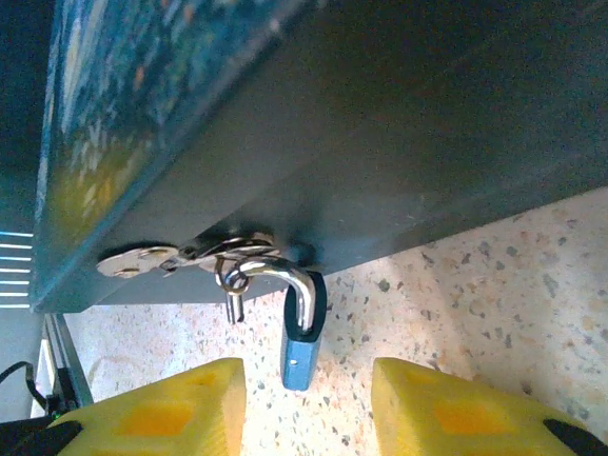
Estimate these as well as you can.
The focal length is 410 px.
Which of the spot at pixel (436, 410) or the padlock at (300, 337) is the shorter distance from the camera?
the spot at pixel (436, 410)
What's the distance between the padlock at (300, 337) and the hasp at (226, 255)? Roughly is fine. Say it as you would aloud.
three centimetres
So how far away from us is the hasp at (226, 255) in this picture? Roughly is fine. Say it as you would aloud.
nine centimetres
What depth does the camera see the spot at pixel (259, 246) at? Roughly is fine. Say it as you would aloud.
nine centimetres
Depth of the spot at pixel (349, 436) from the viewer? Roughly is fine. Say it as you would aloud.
twelve centimetres
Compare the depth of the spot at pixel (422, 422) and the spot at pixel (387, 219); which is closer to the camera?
the spot at pixel (422, 422)
